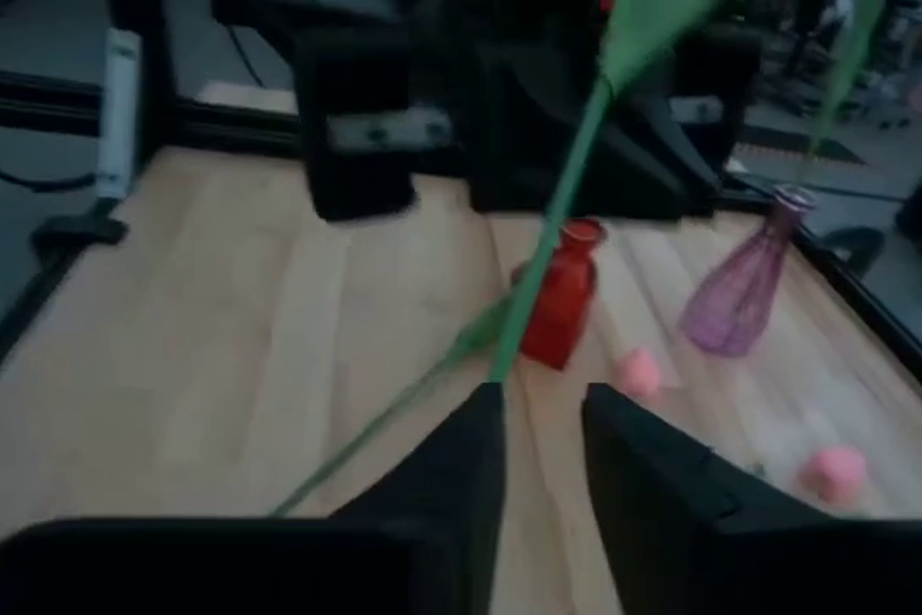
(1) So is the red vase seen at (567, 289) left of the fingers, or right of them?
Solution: Right, as far as I can tell.
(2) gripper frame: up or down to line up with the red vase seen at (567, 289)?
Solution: Move the gripper down.
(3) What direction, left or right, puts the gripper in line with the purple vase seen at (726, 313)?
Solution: Hmm, right.
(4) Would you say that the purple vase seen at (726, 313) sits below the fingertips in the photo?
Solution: No.
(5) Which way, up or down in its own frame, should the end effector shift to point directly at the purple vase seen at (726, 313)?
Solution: Shift down.
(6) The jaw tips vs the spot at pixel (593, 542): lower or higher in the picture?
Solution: In the picture, the jaw tips appear higher than the spot at pixel (593, 542).
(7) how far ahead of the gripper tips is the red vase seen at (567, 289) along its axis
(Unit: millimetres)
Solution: Something like 282 mm.
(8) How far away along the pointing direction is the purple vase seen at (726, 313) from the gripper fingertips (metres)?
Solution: 0.343 m.
